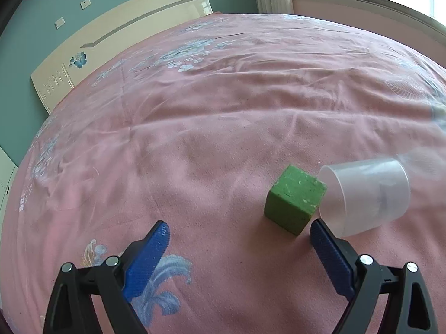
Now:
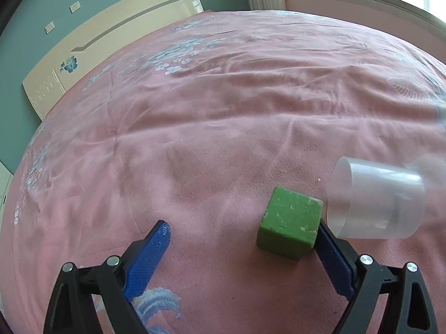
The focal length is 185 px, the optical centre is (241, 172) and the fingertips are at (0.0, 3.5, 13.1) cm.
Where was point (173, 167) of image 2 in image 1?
[189, 150]
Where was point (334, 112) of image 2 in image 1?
[334, 108]
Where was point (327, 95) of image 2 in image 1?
[329, 93]
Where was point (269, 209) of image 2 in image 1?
[280, 180]
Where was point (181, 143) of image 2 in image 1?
[197, 130]
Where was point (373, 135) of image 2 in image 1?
[369, 129]
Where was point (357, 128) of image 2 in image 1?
[354, 122]
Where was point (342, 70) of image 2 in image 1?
[344, 72]
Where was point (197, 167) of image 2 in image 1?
[211, 150]
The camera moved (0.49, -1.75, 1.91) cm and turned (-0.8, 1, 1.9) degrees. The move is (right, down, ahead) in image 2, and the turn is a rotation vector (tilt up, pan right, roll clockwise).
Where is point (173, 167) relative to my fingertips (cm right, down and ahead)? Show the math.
Same point in image 1: (189, 150)
Lens distortion: small
With the camera's turn undone = (189, 150) rotated by (0.8, -1, -1.9) degrees = (185, 149)
Parallax in y = 149 − 167 = -18 px
Pixels from centre = 149 − 172 = -23 px
Depth = (focal length × move down − pixels from centre × move ahead) / parallax = (185 × (-1.75) − (-23) × 1.91) / (-18) = (-323.75 − (-43.93)) / (-18) = -279.82 / (-18) = 15.5 cm
Right of the camera ≈ -6.0 cm
Down from the camera ≈ -0.4 cm
Offset = (right, down, depth) − fingertips = (-6.0, -0.4, 15.5) − (0.0, 3.5, 13.1) = (-6.0, -3.9, 2.4) cm
Is that point where the fingertips would close? no
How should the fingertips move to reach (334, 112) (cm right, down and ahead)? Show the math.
Same point in image 1: (334, 108)
Lens distortion: too large to triangulate
Estimated depth ≈ 16.6 cm
Right of the camera ≈ 9.6 cm
Down from the camera ≈ -6.2 cm
Offset = (right, down, depth) − fingertips = (9.6, -6.2, 16.6) − (0.0, 3.5, 13.1) = (9.6, -9.7, 3.5) cm
Is that point where the fingertips would close? no
